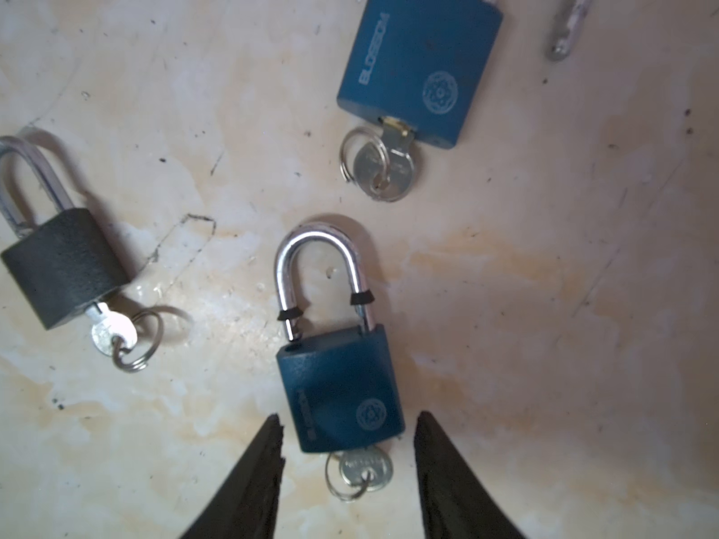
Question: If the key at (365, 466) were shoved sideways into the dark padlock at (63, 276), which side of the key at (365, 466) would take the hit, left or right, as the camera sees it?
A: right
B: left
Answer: B

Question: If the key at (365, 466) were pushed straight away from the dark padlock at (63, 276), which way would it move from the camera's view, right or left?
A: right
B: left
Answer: A

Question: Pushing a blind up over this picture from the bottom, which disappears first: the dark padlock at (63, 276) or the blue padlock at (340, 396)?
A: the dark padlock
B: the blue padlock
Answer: B

